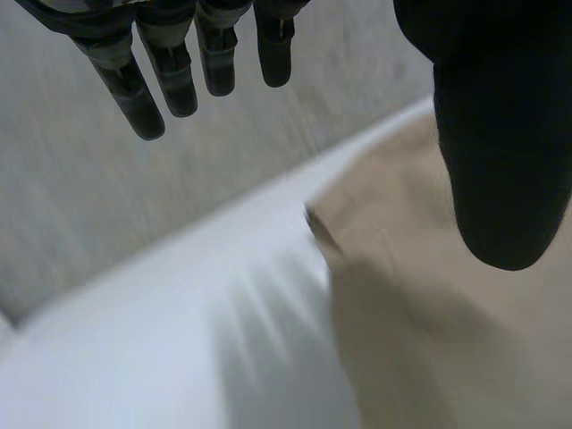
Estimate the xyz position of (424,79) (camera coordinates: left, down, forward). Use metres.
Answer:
(-0.265, -0.264, 0.669)

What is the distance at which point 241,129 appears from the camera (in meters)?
0.589

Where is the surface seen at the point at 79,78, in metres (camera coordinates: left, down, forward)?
(0.297, -0.200, 0.499)

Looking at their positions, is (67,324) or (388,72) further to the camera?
(388,72)

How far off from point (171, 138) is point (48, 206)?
210mm

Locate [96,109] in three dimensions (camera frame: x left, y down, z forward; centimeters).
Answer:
(28.1, -16.0, 51.5)

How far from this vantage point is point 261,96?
23.05 inches

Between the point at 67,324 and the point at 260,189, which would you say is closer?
the point at 67,324

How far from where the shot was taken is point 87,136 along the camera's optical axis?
0.520 metres

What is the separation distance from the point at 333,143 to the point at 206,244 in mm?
310

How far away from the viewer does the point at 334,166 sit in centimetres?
54.5

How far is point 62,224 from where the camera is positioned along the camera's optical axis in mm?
538

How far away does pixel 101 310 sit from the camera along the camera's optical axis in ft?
1.394

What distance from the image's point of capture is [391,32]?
0.626 meters

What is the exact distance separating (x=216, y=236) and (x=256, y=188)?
0.158 m

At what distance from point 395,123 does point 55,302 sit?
24.83 inches

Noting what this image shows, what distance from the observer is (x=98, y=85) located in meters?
0.508

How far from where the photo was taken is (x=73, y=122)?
510 millimetres

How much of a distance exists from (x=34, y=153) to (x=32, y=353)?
0.280 metres

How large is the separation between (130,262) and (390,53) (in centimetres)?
57.9
